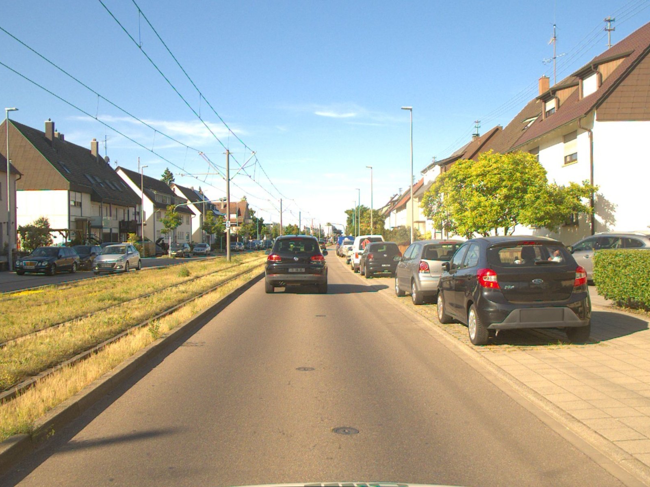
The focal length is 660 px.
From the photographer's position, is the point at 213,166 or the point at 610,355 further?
the point at 213,166

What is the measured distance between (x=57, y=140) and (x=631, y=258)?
69.6 metres

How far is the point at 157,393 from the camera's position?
6.59m

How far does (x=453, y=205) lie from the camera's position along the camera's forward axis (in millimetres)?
28932

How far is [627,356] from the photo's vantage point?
8.11 metres

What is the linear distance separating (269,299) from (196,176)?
28065mm

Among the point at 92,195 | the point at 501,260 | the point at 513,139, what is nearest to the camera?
the point at 501,260

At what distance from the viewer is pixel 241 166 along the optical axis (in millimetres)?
43296

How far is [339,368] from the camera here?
790cm

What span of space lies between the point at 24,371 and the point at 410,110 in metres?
32.7

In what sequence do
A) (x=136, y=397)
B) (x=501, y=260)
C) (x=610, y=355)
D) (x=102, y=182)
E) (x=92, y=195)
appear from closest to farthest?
(x=136, y=397) < (x=610, y=355) < (x=501, y=260) < (x=92, y=195) < (x=102, y=182)

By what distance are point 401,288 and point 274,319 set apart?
5.90m

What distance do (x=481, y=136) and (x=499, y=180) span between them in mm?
36496

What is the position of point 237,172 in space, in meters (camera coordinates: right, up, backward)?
(-5.82, 4.48, -43.46)

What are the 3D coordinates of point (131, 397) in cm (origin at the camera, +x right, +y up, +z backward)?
(-192, -145, -648)

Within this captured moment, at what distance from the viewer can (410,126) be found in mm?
37616

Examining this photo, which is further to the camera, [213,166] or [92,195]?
[92,195]

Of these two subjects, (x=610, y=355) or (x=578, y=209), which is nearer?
(x=610, y=355)

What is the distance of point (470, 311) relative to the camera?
973 cm

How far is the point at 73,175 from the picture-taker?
64554 mm

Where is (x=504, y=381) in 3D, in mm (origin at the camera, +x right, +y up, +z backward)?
(1988, -1456, -7271)

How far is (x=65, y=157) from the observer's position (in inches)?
2684

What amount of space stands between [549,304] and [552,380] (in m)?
2.09
